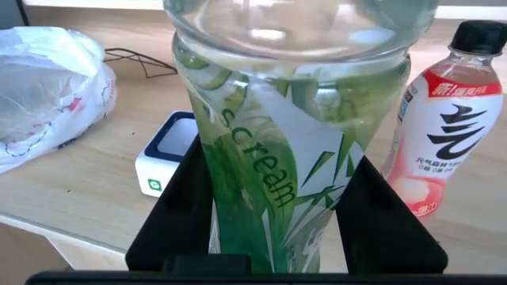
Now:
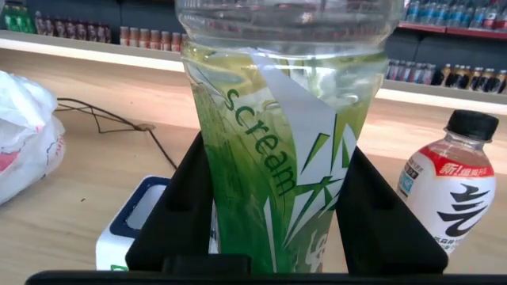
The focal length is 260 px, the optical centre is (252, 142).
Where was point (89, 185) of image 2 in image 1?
[138, 122]
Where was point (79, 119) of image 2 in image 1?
[128, 66]
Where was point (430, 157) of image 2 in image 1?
[427, 78]
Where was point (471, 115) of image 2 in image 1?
[480, 26]
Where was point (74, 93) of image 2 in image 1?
[124, 43]
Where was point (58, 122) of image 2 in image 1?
[109, 69]
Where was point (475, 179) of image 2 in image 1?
[471, 98]
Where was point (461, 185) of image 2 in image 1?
[452, 106]
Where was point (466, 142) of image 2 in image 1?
[473, 59]
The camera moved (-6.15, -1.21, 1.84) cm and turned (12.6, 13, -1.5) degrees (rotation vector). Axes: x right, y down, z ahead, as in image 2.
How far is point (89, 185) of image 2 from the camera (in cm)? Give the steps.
In image 1: (138, 122)
Lens distortion: small
Without the rotation = (138, 122) rotated by (-12.6, -13, 1.5) degrees = (57, 177)
Disparity in x = 57 - 89 = -32 px
Pixels from centre = 57 - 252 = -195 px
Depth = (focal length × move right - pixels from centre × move ahead) / disparity = (260 × (-6.15) - (-195) × 1.84) / (-32) = (-1599 - (-358.8)) / (-32) = -1240.2 / (-32) = 38.8 cm
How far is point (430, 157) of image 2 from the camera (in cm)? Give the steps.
In image 1: (427, 78)
Lens distortion: small
Without the rotation = (427, 78) rotated by (-12.6, -13, 1.5) degrees = (349, 144)
Disparity in x = 349 - 430 = -81 px
Pixels from centre = 349 - 252 = 97 px
Depth = (focal length × move right - pixels from centre × move ahead) / disparity = (260 × (-6.15) - 97 × 1.84) / (-81) = (-1599 - 178.48) / (-81) = -1777.48 / (-81) = 21.9 cm
